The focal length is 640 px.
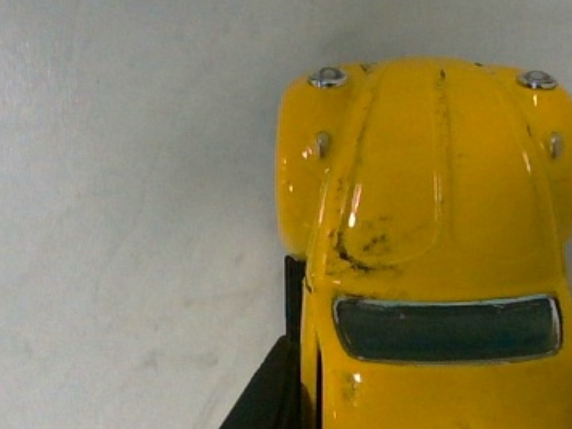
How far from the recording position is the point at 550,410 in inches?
2.95

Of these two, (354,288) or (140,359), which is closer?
(354,288)

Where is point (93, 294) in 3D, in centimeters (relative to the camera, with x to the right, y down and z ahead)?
(-3.0, 1.3, 10.6)

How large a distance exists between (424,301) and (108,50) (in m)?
0.06

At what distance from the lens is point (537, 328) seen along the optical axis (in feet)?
0.26

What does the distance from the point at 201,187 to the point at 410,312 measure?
0.04m

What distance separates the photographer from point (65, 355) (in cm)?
10.6

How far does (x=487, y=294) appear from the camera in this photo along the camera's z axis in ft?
0.27

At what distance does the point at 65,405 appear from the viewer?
0.11 m

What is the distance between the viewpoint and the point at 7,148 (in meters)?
0.10

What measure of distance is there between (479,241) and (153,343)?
56mm

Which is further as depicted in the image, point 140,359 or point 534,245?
point 140,359

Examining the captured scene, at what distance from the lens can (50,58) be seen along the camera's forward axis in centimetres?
10.2

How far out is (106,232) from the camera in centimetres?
10.5

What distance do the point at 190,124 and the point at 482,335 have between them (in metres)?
0.06

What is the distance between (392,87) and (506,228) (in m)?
0.03

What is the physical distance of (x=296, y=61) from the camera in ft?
0.34

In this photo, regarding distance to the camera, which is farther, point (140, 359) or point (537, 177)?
point (140, 359)

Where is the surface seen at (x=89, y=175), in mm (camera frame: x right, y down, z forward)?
(-31, -6, 104)

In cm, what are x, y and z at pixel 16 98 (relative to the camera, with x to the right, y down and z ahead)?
(-4.1, -1.8, 10.2)
